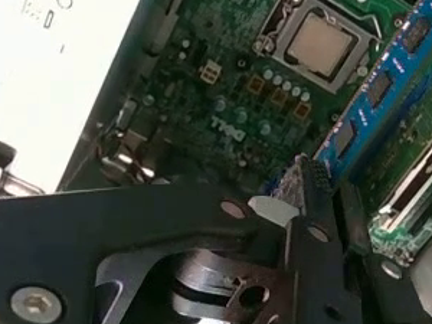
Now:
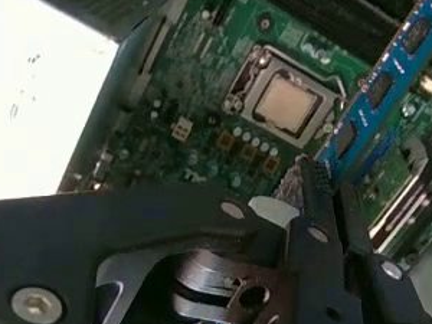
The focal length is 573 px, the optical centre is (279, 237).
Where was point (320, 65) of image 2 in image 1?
[356, 3]
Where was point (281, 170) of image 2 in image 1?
[312, 118]
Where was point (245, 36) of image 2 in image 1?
out of view
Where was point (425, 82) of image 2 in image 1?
out of view
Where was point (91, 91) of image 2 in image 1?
out of view
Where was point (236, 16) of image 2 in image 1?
out of view
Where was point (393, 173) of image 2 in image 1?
out of view
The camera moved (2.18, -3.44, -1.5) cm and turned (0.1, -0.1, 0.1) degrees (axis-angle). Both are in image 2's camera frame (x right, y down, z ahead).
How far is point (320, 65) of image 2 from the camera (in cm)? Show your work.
In image 1: (356, 3)
Lens distortion: small
Corrected for the turn = (356, 3) rotated by (-0.1, 0.1, -0.1) degrees = (357, 4)
Shift in y = 4 - 65 = -61 px
Pixels from centre = 4 - 237 = -233 px
Depth = (focal length * move down - pixels from centre * move ahead) / shift = (573 * (-3.44) - (-233) * (-1.5)) / (-61) = (-1971.12 - 349.5) / (-61) = -2320.62 / (-61) = 38.0 cm
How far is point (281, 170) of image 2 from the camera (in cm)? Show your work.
In image 1: (312, 118)
Lens distortion: small
Corrected for the turn = (312, 118) rotated by (-0.1, 0.1, -0.1) degrees = (313, 119)
Shift in y = 119 - 170 = -51 px
Pixels from centre = 119 - 237 = -118 px
Depth = (focal length * move down - pixels from centre * move ahead) / shift = (573 * (-3.44) - (-118) * (-1.5)) / (-51) = (-1971.12 - 177) / (-51) = -2148.12 / (-51) = 42.1 cm
